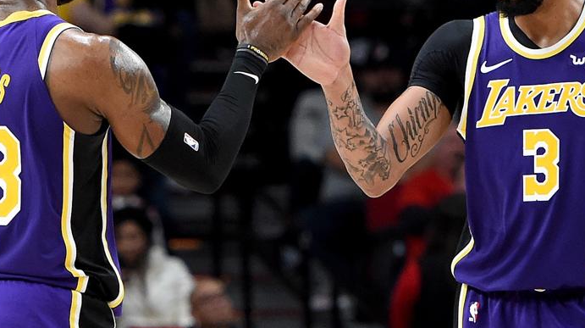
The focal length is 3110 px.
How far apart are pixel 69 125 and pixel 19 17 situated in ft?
1.44

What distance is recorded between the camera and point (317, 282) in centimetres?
2639

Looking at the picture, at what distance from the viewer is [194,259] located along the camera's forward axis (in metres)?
26.5

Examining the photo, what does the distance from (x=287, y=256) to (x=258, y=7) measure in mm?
15907

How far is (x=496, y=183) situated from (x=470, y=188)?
0.64 feet

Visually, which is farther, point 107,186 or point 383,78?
point 383,78

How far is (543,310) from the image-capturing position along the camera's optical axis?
1000 centimetres

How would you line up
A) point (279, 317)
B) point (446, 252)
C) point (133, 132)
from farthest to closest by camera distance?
point (279, 317)
point (446, 252)
point (133, 132)

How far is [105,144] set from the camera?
9.62 metres

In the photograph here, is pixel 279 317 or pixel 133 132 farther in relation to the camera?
pixel 279 317

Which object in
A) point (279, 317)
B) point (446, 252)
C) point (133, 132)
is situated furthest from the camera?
point (279, 317)

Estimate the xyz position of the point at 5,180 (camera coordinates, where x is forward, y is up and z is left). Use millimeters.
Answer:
(9302, -51, 858)

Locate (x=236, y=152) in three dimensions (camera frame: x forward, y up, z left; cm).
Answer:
(993, 4, 18)

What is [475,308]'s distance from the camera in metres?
10.2

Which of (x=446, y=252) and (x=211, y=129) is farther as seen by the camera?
(x=446, y=252)

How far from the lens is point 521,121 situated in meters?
10.1

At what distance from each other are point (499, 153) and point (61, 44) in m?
1.61

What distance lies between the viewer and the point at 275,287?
2648 centimetres

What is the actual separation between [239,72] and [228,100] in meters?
0.20

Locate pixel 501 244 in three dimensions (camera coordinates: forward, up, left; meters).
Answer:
(10.08, -0.26, -0.68)

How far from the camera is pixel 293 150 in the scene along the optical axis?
84.0 feet

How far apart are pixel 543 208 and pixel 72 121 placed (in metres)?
1.63

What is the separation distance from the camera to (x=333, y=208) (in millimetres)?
24363
